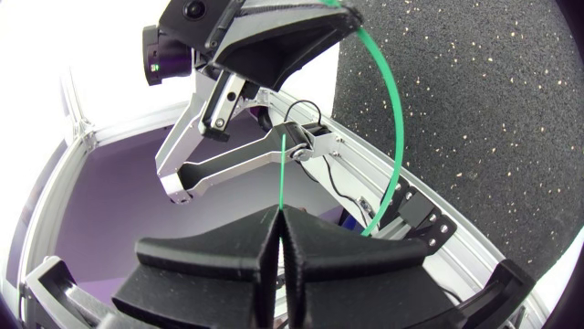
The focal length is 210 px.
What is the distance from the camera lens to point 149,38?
141mm

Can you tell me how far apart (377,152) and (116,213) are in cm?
168.6

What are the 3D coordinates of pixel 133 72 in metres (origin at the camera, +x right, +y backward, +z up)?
(-0.502, -0.523, 0.274)

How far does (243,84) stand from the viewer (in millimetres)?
134

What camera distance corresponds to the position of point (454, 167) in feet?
0.797

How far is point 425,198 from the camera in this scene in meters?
0.274

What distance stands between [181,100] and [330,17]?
715 millimetres

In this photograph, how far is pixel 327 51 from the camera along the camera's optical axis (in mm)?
457

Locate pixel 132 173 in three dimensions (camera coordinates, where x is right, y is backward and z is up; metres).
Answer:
(-1.281, -1.424, -0.161)

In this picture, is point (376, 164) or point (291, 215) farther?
point (376, 164)

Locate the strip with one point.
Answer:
(398, 128)

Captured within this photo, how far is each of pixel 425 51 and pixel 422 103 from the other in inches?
3.41

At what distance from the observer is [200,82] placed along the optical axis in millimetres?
193

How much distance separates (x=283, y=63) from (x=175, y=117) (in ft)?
2.121

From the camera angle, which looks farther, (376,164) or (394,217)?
(376,164)

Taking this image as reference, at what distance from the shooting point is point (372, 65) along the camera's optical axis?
13.51 inches

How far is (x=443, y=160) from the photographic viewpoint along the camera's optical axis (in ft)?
0.853

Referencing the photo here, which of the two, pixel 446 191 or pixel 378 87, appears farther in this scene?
pixel 378 87
